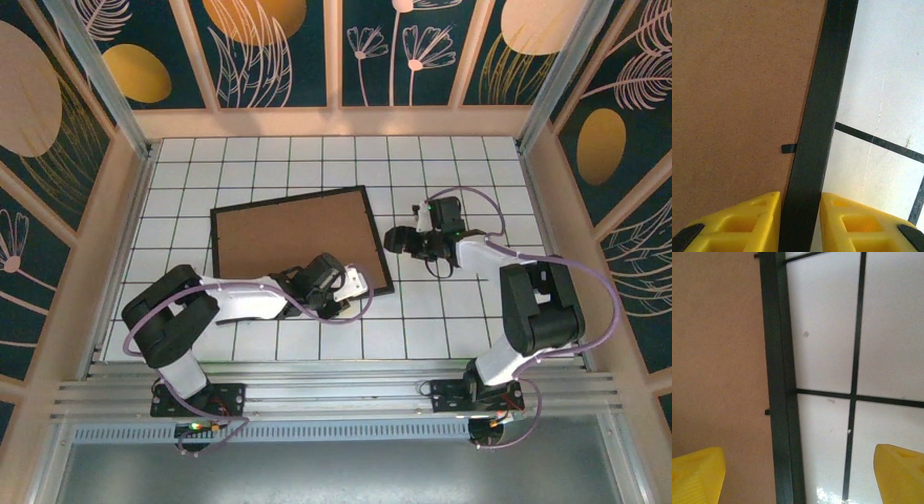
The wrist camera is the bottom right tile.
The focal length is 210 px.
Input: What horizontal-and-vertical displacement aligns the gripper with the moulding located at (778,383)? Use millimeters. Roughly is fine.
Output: 13 millimeters left, then 4 millimeters up
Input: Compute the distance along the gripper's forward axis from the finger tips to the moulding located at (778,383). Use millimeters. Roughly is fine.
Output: 62 millimeters
